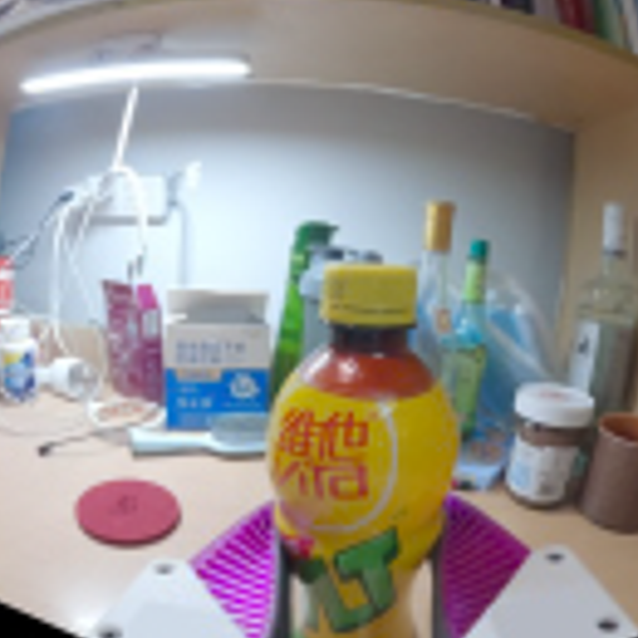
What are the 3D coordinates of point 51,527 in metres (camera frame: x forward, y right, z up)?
(0.254, -0.214, -0.159)

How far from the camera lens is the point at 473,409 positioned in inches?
18.85

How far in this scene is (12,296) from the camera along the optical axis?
584 mm

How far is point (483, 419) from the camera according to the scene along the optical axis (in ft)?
1.595

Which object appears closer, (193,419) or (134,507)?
(134,507)

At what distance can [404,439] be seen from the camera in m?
0.091

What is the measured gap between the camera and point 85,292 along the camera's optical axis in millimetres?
716

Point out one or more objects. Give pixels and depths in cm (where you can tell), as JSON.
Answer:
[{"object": "desk", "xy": [7, 517]}, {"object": "yellow juice bottle", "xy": [360, 478], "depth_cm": 9.0}]

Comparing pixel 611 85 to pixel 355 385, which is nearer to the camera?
pixel 355 385

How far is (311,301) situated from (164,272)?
15.77 inches

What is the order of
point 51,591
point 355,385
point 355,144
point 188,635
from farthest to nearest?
point 355,144 → point 51,591 → point 355,385 → point 188,635

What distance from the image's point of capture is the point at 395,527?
94 millimetres

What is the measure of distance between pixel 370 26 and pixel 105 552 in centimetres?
52.0

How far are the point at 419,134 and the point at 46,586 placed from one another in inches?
29.99

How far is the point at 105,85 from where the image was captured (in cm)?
54.1

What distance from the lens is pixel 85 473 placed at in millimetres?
347

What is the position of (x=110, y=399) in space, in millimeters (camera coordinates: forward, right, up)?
(534, -290, -109)

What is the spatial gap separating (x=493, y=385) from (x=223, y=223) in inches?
19.46
